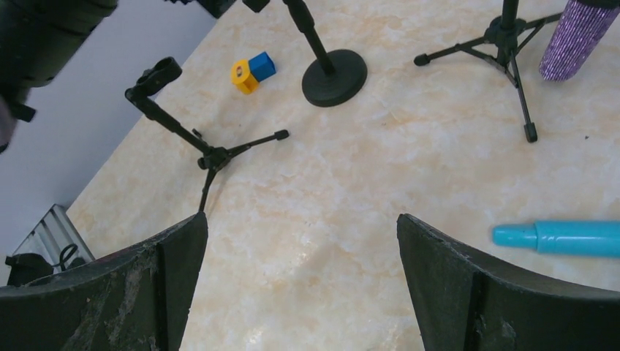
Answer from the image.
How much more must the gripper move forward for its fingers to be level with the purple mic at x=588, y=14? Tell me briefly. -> 7.5 inches forward.
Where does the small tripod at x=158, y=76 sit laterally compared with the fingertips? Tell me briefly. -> For the small tripod at x=158, y=76: 7.2 inches left.
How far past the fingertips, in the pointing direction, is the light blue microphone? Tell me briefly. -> Approx. 2.4 inches.
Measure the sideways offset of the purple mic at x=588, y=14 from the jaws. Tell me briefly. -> It's 9.3 inches right.
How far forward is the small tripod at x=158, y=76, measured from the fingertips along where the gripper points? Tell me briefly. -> Something like 10.5 inches.
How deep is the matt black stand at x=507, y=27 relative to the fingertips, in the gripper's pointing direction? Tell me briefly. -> 10.6 inches ahead.
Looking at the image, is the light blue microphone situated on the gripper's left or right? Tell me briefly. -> That's right.
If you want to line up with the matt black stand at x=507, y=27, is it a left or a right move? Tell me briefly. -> My answer: right.
